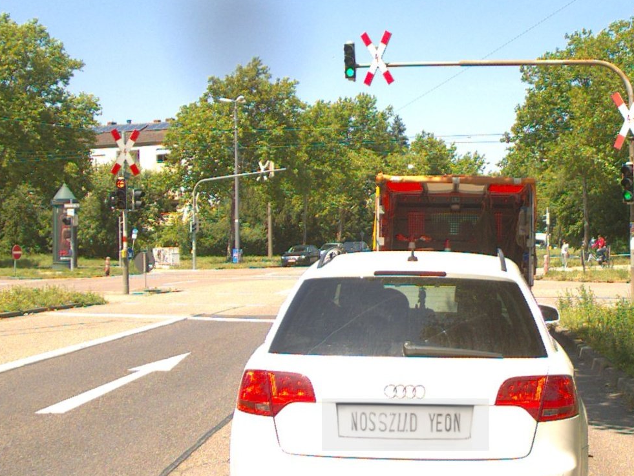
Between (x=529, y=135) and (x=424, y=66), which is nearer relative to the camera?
(x=424, y=66)

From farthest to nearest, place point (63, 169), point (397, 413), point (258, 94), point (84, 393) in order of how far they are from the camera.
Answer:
point (258, 94) → point (63, 169) → point (84, 393) → point (397, 413)

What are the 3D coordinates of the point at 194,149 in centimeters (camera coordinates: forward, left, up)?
(7355, 845, 581)

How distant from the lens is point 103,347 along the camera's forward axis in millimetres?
15235

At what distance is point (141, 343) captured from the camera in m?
15.9

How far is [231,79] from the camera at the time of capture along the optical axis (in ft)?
266

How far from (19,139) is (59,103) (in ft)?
15.0

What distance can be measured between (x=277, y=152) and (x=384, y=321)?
232 ft

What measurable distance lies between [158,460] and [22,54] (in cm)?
6664

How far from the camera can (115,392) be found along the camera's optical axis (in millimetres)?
10704

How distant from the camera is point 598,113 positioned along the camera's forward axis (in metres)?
60.4

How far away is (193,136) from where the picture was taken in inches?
2897

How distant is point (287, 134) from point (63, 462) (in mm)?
70674

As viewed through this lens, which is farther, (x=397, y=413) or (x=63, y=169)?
(x=63, y=169)

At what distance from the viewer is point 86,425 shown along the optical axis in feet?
28.7

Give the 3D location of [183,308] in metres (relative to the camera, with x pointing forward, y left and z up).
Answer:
(23.99, 2.98, -1.53)

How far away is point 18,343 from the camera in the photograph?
1604 cm

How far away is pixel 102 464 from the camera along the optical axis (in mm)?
7251

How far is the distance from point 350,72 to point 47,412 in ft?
57.4

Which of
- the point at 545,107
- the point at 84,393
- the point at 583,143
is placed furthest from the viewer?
the point at 545,107

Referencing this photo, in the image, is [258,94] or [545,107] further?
[258,94]

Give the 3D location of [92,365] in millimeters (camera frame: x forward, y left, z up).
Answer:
(13043, 2713, -1476)

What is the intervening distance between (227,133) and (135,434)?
67049 millimetres
